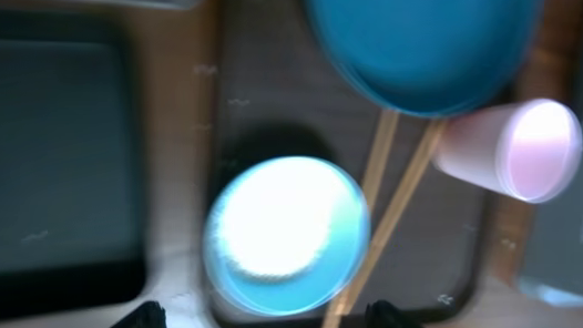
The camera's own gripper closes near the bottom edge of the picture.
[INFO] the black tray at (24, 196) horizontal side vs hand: Left.
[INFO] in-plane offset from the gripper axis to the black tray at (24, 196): Left 0.167 meters, down 0.041 meters.
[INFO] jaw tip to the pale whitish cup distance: 0.251 meters.
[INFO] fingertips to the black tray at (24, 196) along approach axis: 0.153 meters.
